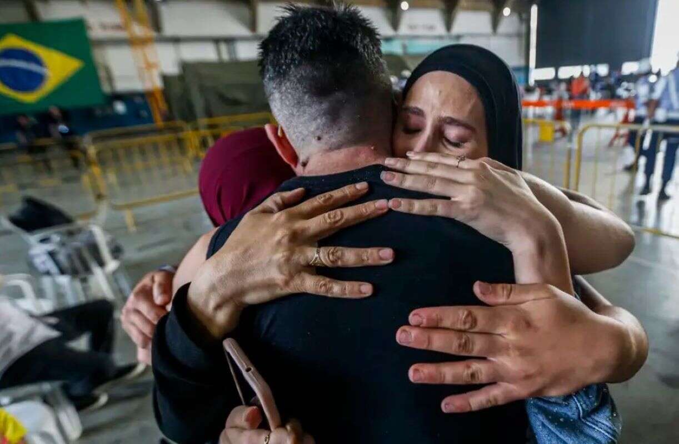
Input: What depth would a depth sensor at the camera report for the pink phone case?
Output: 42 cm.
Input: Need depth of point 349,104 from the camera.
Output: 46 cm.
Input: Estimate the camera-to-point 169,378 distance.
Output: 45 cm.
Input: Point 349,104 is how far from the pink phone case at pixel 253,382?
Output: 27 cm.
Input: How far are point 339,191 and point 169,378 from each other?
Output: 24 cm.
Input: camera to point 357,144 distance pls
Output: 47 cm.
